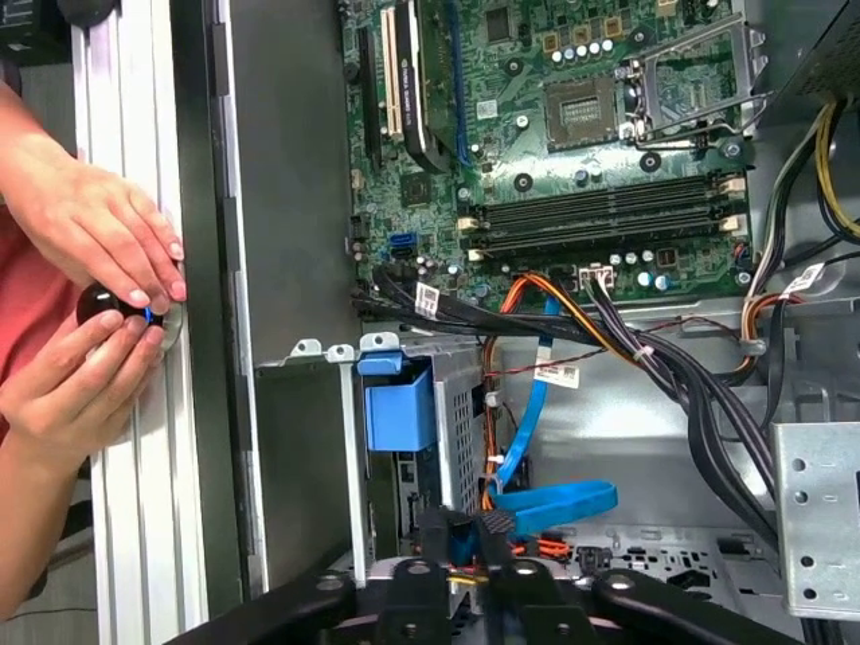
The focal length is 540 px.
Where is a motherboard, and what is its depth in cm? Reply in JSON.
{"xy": [559, 140], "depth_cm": 33.4}
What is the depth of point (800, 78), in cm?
24.8
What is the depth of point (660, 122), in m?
0.309
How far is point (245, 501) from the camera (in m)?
0.227
